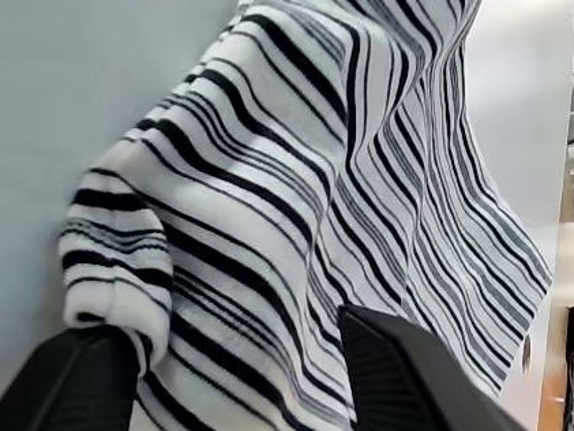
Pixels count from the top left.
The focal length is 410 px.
* **farther target (the spot at pixel (x=274, y=203), the spot at pixel (x=393, y=0)):** the spot at pixel (x=393, y=0)
* **distance from camera to the spot at pixel (x=188, y=111):** 3.8 inches
* **distance from camera to the spot at pixel (x=199, y=115):** 3.9 inches
* **camera depth of the spot at pixel (x=23, y=97):** 3.3 inches
* **depth of the spot at pixel (x=186, y=161):** 3.7 inches
* **3D distance between the spot at pixel (x=393, y=0) and the spot at pixel (x=199, y=115):** 4.1 inches
* **the spot at pixel (x=220, y=21) distance from lens:** 4.9 inches
* **distance the spot at pixel (x=188, y=111) to the spot at pixel (x=274, y=203):** 1.1 inches
